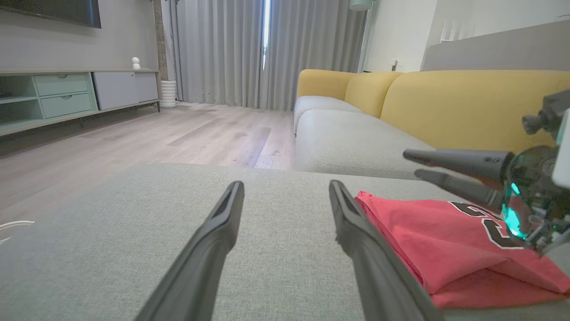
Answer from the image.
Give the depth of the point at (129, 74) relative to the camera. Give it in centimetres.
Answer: about 211.5 centimetres
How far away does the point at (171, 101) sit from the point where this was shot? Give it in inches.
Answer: about 117.6 inches
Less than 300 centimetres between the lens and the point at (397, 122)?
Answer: yes
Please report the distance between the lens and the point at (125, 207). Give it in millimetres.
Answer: about 312 millimetres
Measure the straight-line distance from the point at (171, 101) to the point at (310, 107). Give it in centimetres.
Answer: about 222.2 centimetres
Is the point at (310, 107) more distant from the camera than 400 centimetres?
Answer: no
